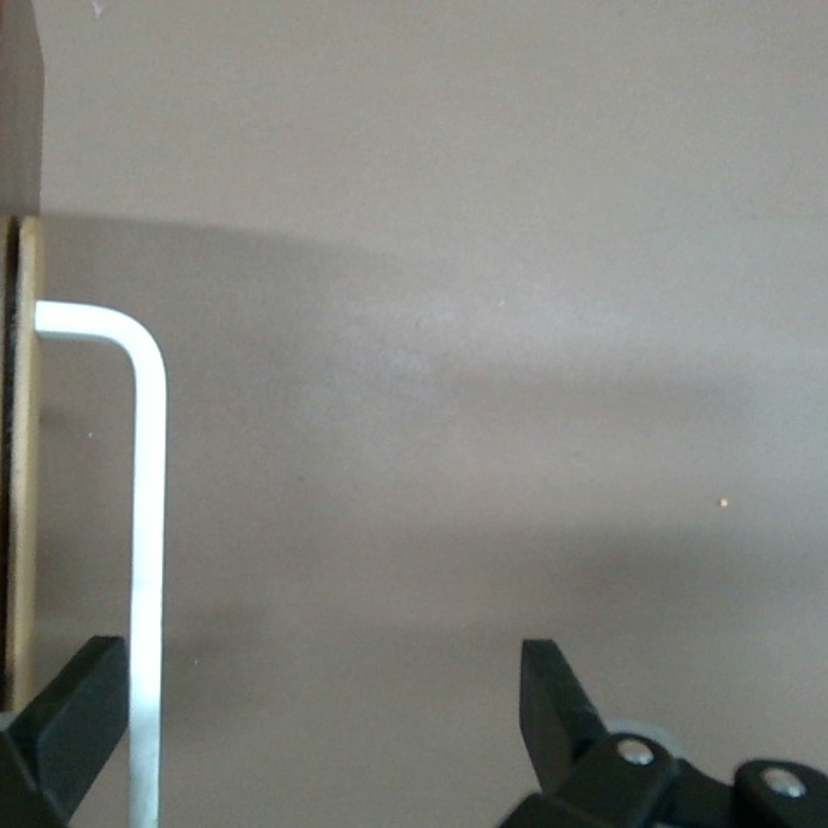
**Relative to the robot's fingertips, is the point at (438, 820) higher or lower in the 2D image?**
lower

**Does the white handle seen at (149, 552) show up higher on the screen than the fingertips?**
yes

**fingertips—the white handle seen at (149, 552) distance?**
53 mm

